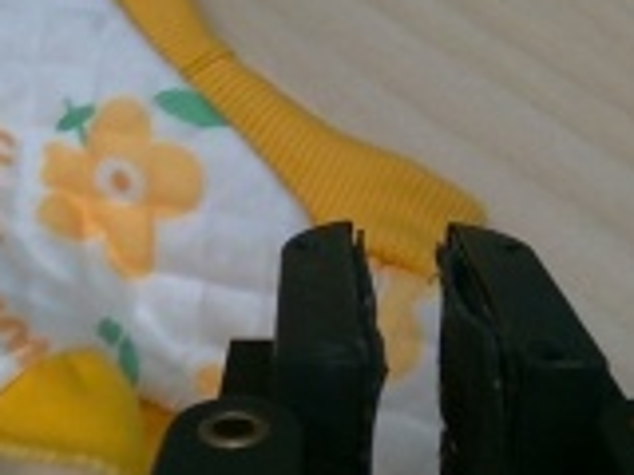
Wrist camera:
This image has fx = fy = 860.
> Depth of the orange ribbed cuff @ [338, 172] from the viewer? A rough figure will do. Write numbers in words.
one hundred thirty-nine millimetres
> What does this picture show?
A black two-jawed gripper is over a white quilted cloth item with a flower print and yellow ribbed edging, lying on a pale, wood-look surface.
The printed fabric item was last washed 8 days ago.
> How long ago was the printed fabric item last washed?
It was last washed 8 days ago.
> How far away from the viewer does the surface at [97, 370] sit? A rough figure will do. Write numbers in words.
ninety-four millimetres
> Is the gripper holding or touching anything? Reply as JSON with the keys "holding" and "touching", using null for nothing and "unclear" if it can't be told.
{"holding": null, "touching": "unclear"}
> Of the two, the surface at [406, 116] and the surface at [584, 413], which one is farther back?
the surface at [406, 116]
